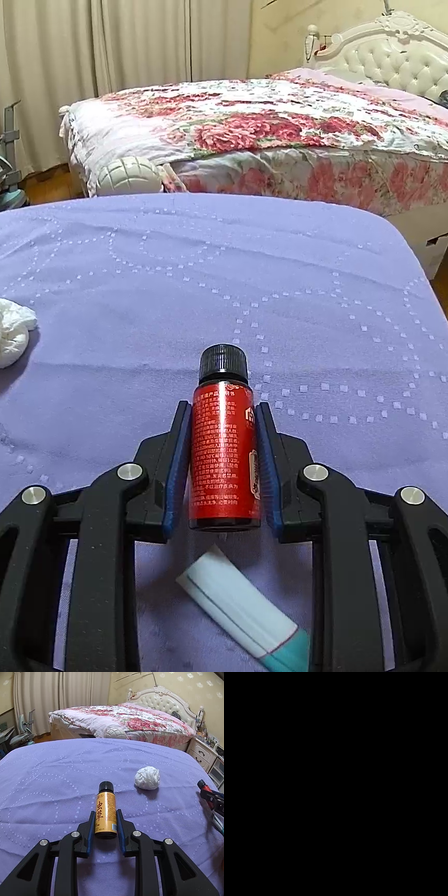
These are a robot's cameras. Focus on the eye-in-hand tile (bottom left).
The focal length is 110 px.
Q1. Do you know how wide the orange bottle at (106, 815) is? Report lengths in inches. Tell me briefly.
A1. I'd estimate 0.9 inches.

